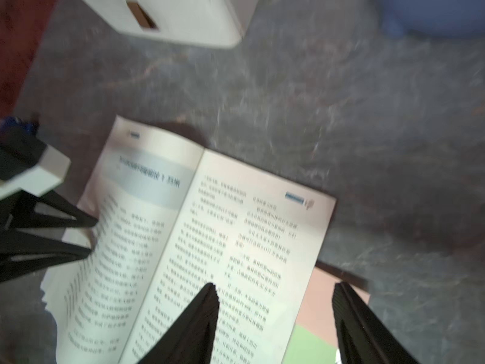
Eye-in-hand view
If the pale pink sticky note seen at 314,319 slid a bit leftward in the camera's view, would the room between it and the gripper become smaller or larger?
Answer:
Smaller
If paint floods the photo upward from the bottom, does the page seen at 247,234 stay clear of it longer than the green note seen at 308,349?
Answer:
Yes
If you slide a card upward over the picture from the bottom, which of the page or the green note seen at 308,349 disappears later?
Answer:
The page
